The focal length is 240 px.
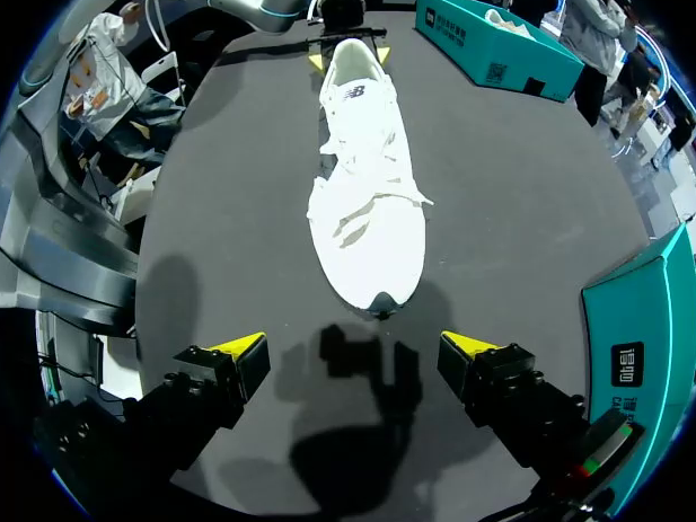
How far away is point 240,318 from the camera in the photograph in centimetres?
23.0

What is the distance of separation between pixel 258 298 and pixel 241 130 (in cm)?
27.5

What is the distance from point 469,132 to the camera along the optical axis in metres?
0.277

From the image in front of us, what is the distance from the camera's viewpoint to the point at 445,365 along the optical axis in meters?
0.105

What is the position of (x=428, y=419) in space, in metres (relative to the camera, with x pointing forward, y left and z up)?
(0.183, -0.075, -0.154)

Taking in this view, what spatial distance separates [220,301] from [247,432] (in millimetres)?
150

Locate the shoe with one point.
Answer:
(364, 184)

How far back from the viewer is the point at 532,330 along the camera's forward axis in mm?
194

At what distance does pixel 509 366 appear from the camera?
0.063 m

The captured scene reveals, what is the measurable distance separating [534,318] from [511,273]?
0.059 meters

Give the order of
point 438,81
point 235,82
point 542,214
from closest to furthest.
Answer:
point 542,214 < point 438,81 < point 235,82

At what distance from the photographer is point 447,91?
0.310 m

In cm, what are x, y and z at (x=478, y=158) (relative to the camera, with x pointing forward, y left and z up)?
(26.2, -17.3, 13.5)

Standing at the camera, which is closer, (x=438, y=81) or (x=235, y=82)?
(x=438, y=81)

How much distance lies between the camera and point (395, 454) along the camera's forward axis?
0.175 m

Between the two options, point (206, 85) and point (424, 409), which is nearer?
point (424, 409)

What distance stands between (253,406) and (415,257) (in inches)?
8.50

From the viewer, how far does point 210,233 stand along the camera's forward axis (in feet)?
0.869
